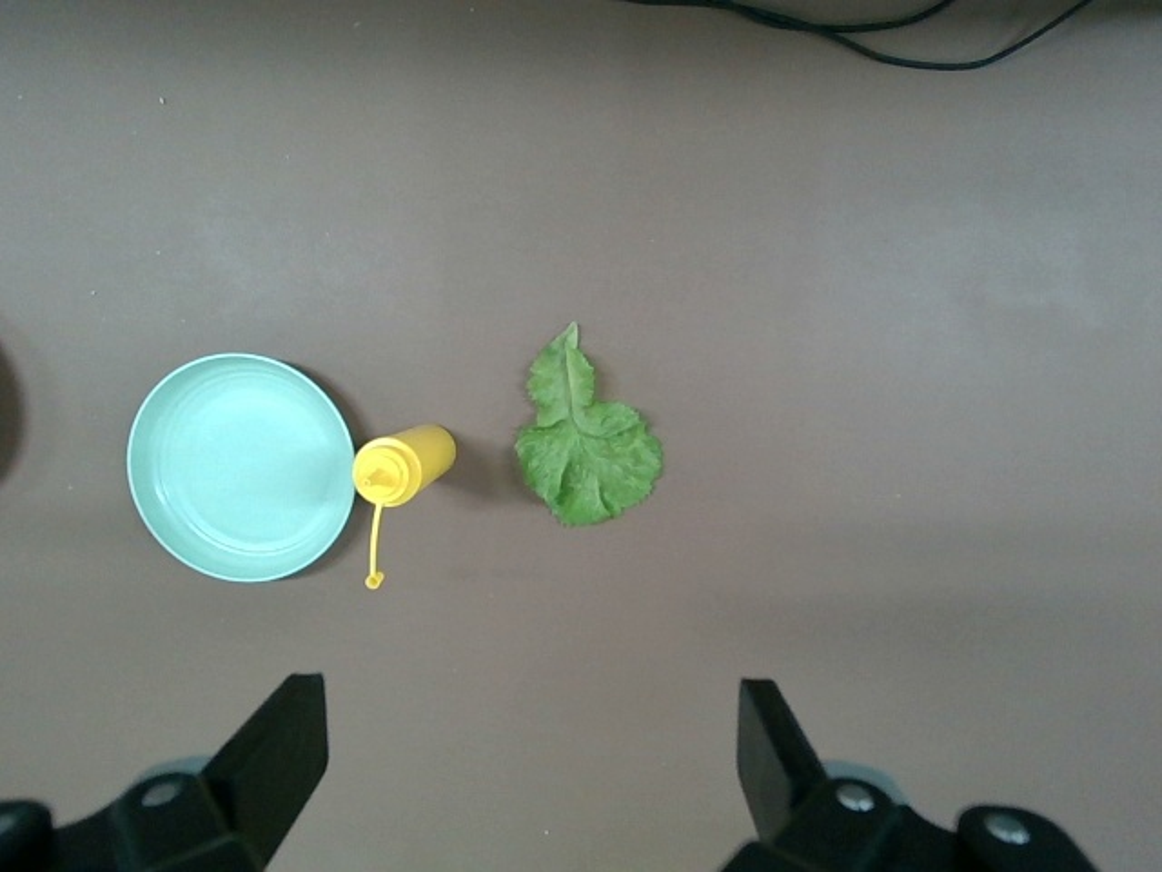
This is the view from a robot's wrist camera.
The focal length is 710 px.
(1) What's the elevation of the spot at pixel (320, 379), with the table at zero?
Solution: 0.0 centimeters
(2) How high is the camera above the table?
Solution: 60.9 centimeters
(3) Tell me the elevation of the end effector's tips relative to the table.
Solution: 45.4 centimeters
